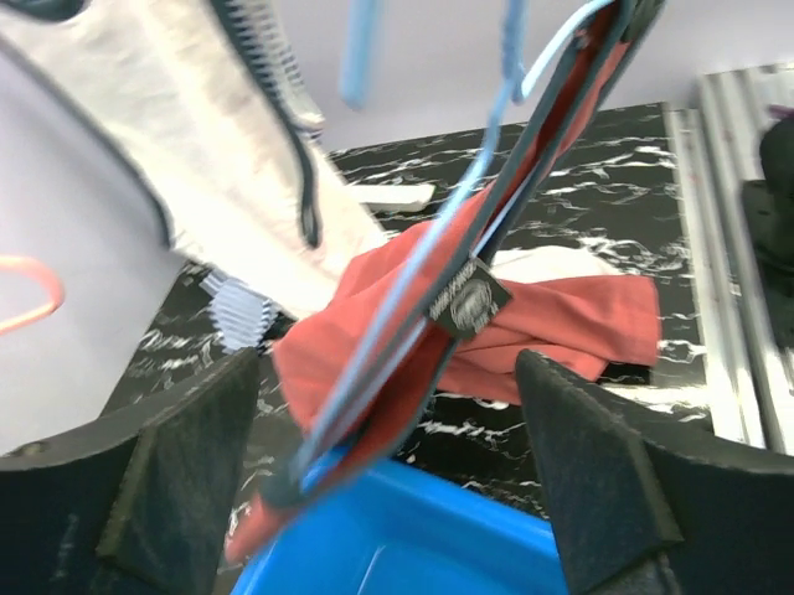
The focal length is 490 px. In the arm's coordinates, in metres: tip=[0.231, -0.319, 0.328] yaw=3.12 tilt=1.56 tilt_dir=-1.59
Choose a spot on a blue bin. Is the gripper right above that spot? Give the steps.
Blue bin: at (401, 532)
Going straight down, the gripper lands at: (499, 524)
Offset right in the image ~ -0.097 m
Offset up in the image ~ 0.028 m
Image right, in the arm's axes = (cos(yaw), sin(yaw)) = (cos(3.12), sin(3.12)) = (-1.000, 0.022)
Image up, in the arm's axes = (-sin(yaw), cos(yaw)) = (-0.022, -1.000)
Move = offset right * image right + offset up * image up = -0.097 * (-1.000, 0.022) + 0.028 * (-0.022, -1.000) = (0.096, -0.030) m
Target = tip + move = (0.231, -0.319) + (0.096, -0.030) = (0.327, -0.349) m
Length of the move = sqrt(0.096**2 + (-0.030)**2) = 0.101 m
Lined up (within 0.02 m)? 0.101 >= 0.02, so no
